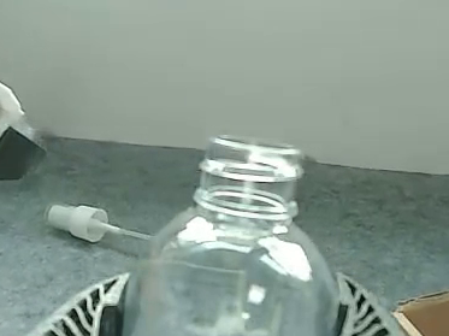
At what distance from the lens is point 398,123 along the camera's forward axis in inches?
17.86

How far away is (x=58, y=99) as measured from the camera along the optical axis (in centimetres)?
50.3

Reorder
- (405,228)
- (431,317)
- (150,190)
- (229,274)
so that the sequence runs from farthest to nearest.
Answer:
(150,190) → (405,228) → (431,317) → (229,274)

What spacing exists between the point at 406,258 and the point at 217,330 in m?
0.27

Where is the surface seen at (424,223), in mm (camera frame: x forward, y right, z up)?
(399, 144, -40)

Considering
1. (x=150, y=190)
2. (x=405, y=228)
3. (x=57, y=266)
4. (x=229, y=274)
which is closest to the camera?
(x=229, y=274)

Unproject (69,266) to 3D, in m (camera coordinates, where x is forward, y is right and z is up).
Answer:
(0.342, -0.099, -0.063)

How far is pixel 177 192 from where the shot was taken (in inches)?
16.89

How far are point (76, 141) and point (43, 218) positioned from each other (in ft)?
0.43

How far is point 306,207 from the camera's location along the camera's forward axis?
412 millimetres

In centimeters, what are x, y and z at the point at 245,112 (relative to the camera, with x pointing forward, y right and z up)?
(47.4, 1.8, 4.8)

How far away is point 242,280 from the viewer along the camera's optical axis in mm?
124

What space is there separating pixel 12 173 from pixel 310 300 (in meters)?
0.14

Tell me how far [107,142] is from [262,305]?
1.334 ft

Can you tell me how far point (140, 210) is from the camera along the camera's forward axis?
404 mm

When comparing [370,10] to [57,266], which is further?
[370,10]

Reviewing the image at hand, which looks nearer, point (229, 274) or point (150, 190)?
point (229, 274)

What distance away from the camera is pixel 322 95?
17.90 inches

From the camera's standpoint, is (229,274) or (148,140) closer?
(229,274)

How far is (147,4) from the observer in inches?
17.62

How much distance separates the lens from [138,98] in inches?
19.15

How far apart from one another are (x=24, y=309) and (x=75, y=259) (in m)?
0.05

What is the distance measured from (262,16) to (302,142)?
11.3cm
